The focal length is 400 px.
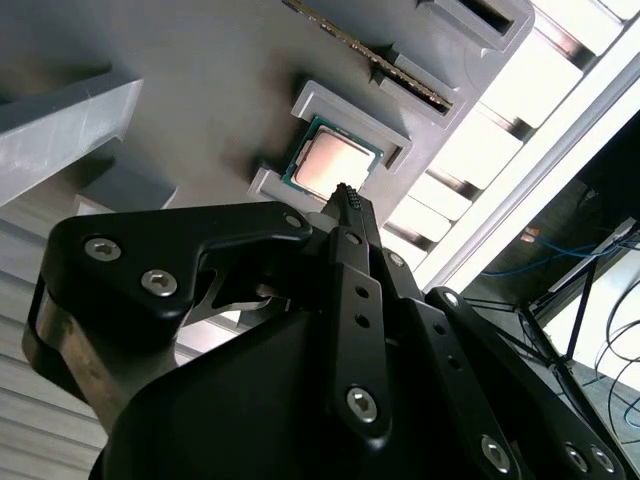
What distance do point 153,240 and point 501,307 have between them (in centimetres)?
137.8

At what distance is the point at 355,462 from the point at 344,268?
0.05 metres

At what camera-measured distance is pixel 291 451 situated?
2.38 inches

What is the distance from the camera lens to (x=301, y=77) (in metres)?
0.18

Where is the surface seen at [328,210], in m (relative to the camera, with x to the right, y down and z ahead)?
(0.004, -0.011, 0.163)

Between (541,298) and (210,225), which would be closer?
(210,225)

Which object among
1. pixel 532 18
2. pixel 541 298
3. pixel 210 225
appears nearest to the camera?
pixel 210 225

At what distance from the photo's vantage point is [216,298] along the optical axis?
107 millimetres

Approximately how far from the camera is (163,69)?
182mm

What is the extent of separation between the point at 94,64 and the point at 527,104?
20.8 cm

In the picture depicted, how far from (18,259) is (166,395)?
25.1 centimetres

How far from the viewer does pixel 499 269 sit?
1.29 metres

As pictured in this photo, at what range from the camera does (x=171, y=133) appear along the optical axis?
19.8 cm

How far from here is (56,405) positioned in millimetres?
320

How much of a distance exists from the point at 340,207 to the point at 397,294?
0.174 feet

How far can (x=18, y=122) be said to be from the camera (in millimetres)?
117

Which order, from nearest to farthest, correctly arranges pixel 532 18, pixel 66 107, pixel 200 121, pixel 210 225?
pixel 210 225 → pixel 66 107 → pixel 532 18 → pixel 200 121

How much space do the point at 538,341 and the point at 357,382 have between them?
3.884 feet

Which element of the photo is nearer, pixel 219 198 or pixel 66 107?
pixel 66 107

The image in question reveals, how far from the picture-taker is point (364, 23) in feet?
0.56

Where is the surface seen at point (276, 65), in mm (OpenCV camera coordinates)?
(-19, -78, 181)

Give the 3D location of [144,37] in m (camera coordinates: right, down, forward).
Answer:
(-0.078, -0.089, 0.176)

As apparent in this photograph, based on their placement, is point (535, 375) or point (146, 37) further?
point (146, 37)
